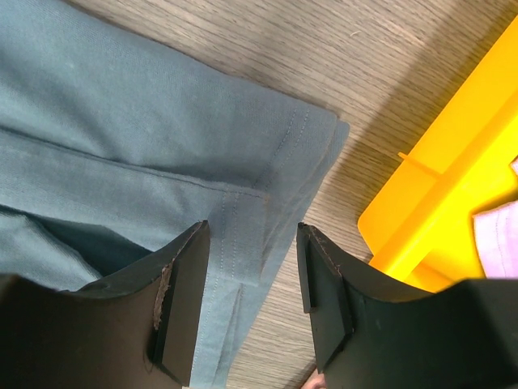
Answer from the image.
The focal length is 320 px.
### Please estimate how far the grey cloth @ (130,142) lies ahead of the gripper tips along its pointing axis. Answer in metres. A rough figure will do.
0.04

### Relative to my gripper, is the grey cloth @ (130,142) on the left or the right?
left

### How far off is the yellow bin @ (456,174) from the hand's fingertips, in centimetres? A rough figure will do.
9

